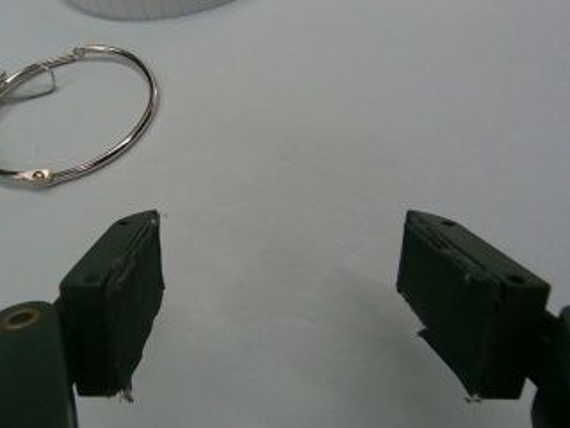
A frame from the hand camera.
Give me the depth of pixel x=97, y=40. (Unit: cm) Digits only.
20.3

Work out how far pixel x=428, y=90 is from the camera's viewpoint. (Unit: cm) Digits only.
17.0

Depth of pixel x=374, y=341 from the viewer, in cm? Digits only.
11.8

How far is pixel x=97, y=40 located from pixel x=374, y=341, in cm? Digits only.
20.4

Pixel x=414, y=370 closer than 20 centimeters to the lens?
yes

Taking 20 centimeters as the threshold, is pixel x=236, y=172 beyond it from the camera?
no

